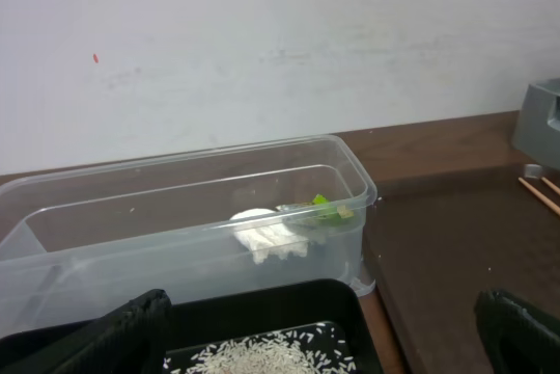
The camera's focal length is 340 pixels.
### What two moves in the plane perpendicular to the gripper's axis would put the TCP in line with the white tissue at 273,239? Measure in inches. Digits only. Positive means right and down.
[-1.5, 3.1]

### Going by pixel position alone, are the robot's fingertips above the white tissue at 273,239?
no

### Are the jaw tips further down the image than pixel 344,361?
no

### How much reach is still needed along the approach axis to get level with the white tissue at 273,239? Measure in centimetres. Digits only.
14.5

